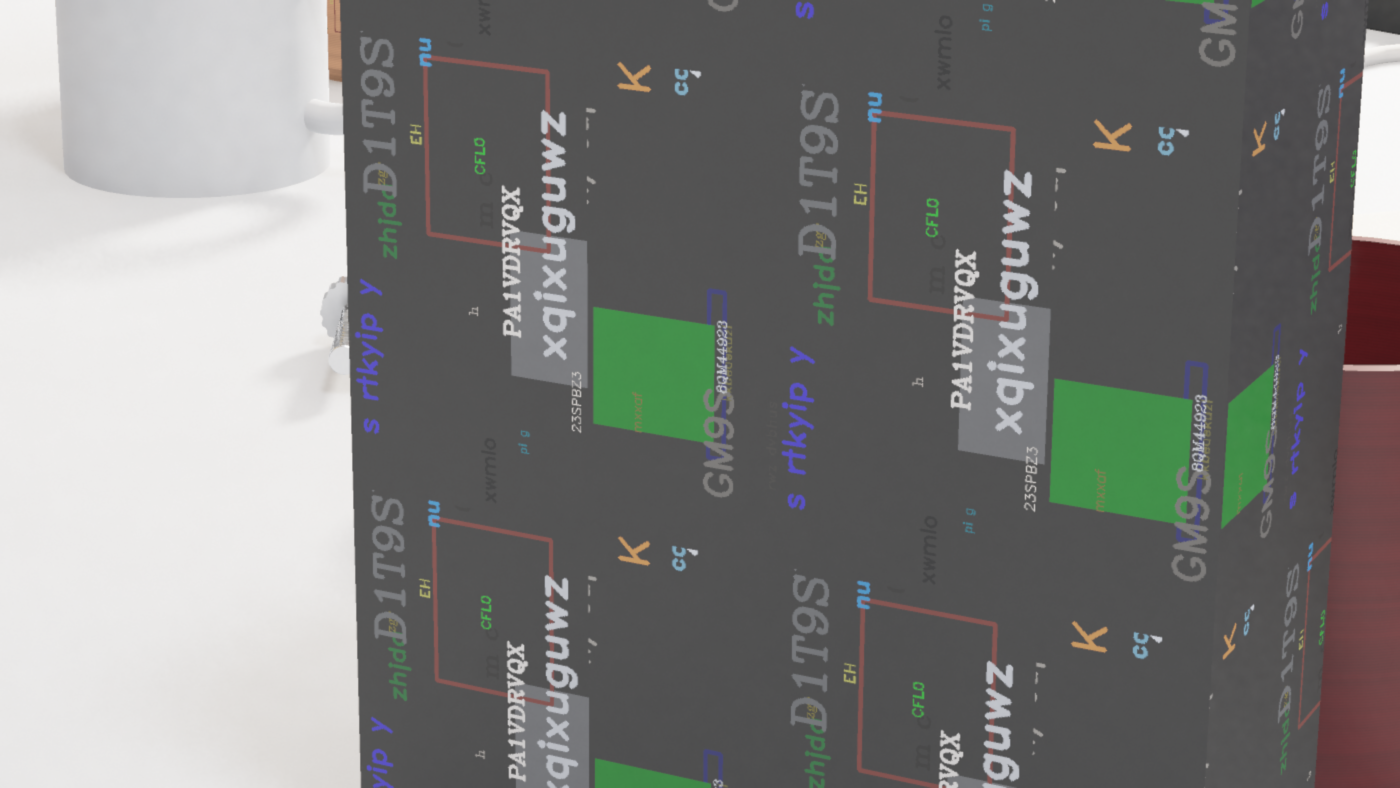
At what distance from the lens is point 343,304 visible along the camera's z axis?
0.894 meters

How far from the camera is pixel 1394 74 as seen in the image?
3.969 feet

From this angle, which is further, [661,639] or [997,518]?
[661,639]

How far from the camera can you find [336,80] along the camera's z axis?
118.8 cm

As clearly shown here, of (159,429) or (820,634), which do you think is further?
(159,429)

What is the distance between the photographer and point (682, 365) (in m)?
0.556

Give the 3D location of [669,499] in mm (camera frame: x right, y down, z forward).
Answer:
(-5, 17, 564)

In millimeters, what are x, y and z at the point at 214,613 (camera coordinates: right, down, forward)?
(-102, 46, 723)

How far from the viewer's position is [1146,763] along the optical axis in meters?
0.537

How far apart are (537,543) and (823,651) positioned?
54 millimetres

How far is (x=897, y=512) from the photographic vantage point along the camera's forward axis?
54.5 cm

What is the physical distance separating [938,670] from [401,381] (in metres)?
0.105

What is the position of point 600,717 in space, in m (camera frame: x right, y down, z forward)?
(-0.017, 0.055, 0.583)

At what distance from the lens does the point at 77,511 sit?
2.563 ft

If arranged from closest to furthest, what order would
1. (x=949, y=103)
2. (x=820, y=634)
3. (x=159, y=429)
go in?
1. (x=949, y=103)
2. (x=820, y=634)
3. (x=159, y=429)

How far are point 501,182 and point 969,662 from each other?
0.357ft

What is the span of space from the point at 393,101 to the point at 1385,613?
195mm

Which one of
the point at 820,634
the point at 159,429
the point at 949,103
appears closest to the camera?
the point at 949,103

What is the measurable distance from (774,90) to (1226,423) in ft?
0.285

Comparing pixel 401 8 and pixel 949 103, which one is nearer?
pixel 949 103

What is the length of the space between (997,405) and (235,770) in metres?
0.190

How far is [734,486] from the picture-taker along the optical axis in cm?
55.8

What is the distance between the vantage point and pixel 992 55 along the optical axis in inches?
20.31
